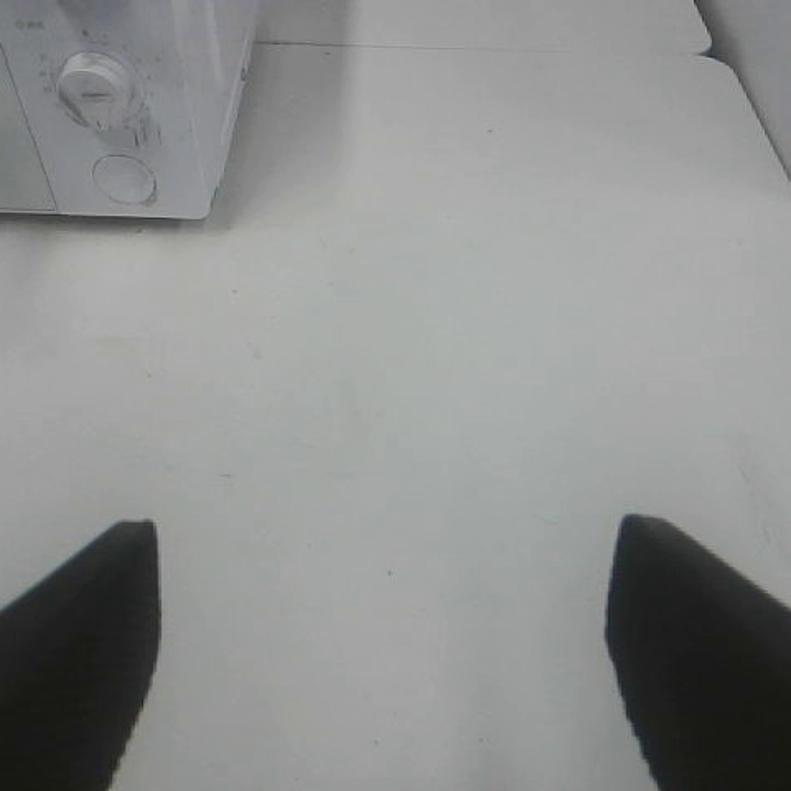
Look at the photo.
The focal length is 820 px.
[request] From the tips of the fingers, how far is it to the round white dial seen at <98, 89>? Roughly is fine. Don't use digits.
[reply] three hundred eighty-five millimetres
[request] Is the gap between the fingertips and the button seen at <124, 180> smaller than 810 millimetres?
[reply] yep
